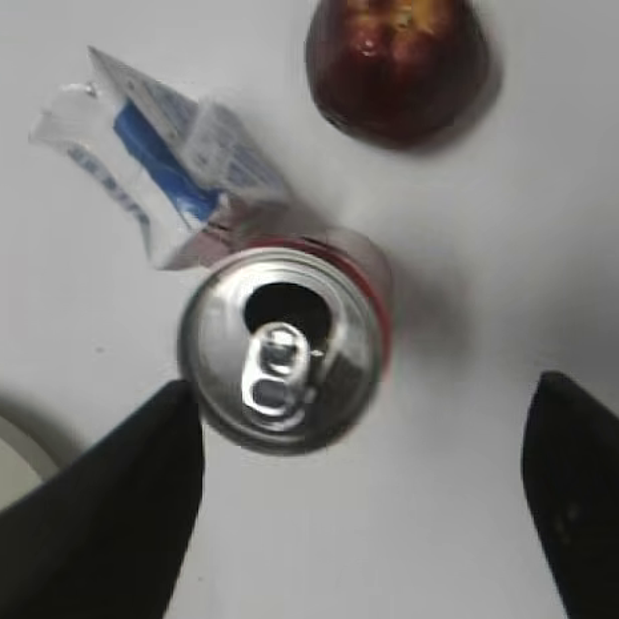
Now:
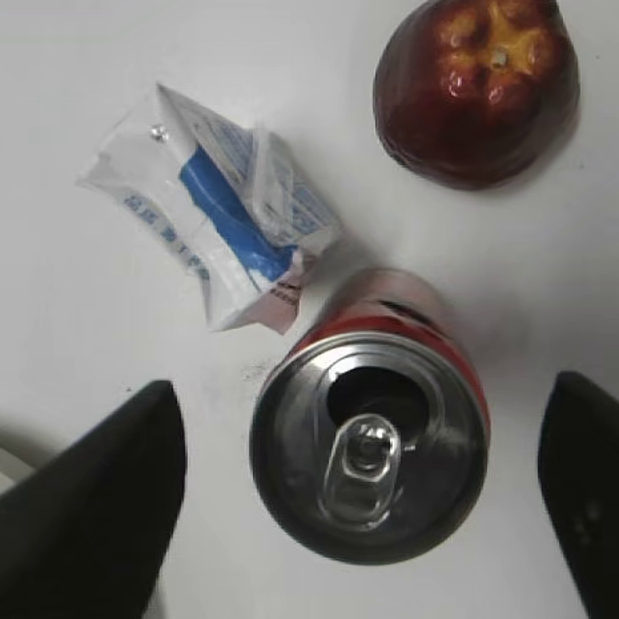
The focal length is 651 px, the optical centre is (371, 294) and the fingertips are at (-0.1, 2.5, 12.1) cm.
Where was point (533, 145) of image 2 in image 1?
[448, 101]
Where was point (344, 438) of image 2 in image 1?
[257, 343]
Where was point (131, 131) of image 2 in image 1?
[69, 89]
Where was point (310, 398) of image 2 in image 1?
[229, 308]
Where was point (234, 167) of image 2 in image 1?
[172, 125]
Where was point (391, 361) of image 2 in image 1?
[300, 277]
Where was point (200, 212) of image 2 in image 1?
[135, 161]
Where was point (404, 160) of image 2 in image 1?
[336, 122]
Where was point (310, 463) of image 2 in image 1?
[230, 366]
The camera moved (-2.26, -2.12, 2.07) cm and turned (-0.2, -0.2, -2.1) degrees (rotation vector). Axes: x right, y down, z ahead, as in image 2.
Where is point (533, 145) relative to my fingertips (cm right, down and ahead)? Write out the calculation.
In image 1: (448, 101)
Lens distortion: small
Without the rotation = (448, 101) rotated by (0.2, 0.2, 2.1) degrees = (457, 101)
Disparity in x = 457 - 533 = -76 px
Pixels from centre = 457 - 371 = 86 px
Depth = (focal length × move right - pixels from centre × move ahead) / disparity = (651 × (-2.26) - 86 × 2.07) / (-76) = (-1471.26 - 178.02) / (-76) = -1649.28 / (-76) = 21.7 cm
Right of the camera = (x - centre x) × depth / focal length = (533 - 371) × 21.7 / 651 = 5.4 cm
Down from the camera = (y - centre y) × depth / focal length = (145 - 294) × 21.7 / 651 = -5.0 cm
From the fingertips = (right, down, depth) - fingertips = (5.4, -5.0, 21.7) - (-0.1, 2.5, 12.1) = (5.5, -7.5, 9.6) cm
Would the fingertips close on that exact spot? no
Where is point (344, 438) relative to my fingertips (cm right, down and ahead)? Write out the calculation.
In image 1: (257, 343)
Lens distortion: small
Without the rotation = (257, 343) rotated by (0.2, 0.2, 2.1) degrees = (258, 337)
Disparity in y = 337 - 438 = -101 px
Pixels from centre = 337 - 294 = 43 px
Depth = (focal length × move down - pixels from centre × move ahead) / disparity = (651 × (-2.12) - 43 × 2.07) / (-101) = (-1380.12 - 89.01) / (-101) = -1469.13 / (-101) = 14.5 cm
Right of the camera = (x - centre x) × depth / focal length = (344 - 371) × 14.5 / 651 = -0.6 cm
Down from the camera = (y - centre y) × depth / focal length = (438 - 294) × 14.5 / 651 = 3.2 cm
From the fingertips = (right, down, depth) - fingertips = (-0.6, 3.2, 14.5) - (-0.1, 2.5, 12.1) = (-0.5, 0.7, 2.4) cm
Would the fingertips close on that exact spot? no
